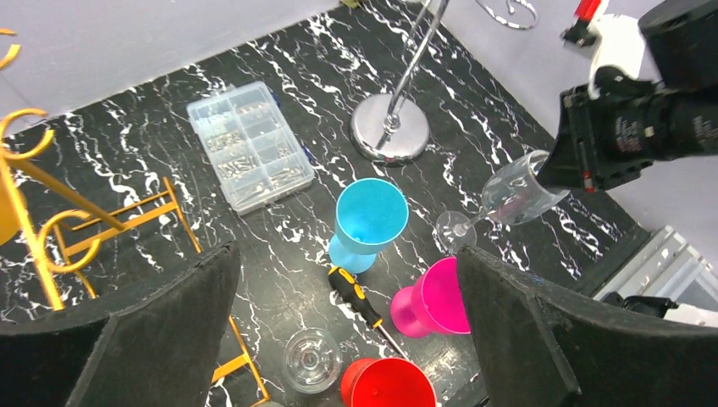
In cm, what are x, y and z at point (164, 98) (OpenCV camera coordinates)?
(-32.6, -18.8, 63.1)

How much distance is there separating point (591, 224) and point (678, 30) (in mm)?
499

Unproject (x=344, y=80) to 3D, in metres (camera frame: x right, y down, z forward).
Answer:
(-0.016, -0.241, 0.700)

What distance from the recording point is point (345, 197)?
1.426 ft

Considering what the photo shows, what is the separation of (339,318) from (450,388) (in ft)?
0.605

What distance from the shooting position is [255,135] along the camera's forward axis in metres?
0.588

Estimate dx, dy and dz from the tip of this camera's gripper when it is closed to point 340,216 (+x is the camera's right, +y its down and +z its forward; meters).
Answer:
(-0.012, -0.006, 0.304)

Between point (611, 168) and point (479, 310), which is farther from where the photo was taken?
point (611, 168)

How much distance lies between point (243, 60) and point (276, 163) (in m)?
0.252

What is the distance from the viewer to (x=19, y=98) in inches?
21.27

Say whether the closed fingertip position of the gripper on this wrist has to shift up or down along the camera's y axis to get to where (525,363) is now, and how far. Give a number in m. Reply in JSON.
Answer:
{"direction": "down", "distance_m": 0.022}

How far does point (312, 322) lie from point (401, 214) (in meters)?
0.213

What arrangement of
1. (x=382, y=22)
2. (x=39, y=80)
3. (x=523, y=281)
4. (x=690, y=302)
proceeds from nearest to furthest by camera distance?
(x=523, y=281) → (x=39, y=80) → (x=690, y=302) → (x=382, y=22)

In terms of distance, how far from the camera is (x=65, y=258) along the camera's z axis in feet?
1.652

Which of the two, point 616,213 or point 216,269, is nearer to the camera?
point 216,269

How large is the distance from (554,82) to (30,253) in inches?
35.51

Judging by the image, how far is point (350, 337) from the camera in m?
0.522

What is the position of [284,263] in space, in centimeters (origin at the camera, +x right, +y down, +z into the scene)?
(-10.1, 8.4, 54.9)

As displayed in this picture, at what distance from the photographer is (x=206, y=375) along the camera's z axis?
11.7 centimetres

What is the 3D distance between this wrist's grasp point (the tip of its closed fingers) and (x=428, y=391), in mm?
278

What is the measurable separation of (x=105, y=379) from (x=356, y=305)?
1.541ft

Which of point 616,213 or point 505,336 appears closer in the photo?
point 505,336

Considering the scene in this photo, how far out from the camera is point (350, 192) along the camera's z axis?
0.435m

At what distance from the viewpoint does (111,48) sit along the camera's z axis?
563mm

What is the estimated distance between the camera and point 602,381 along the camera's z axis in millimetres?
64

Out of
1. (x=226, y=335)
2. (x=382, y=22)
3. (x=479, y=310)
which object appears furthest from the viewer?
(x=382, y=22)

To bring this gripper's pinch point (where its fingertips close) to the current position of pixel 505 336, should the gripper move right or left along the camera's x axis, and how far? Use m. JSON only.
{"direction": "right", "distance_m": 0.046}
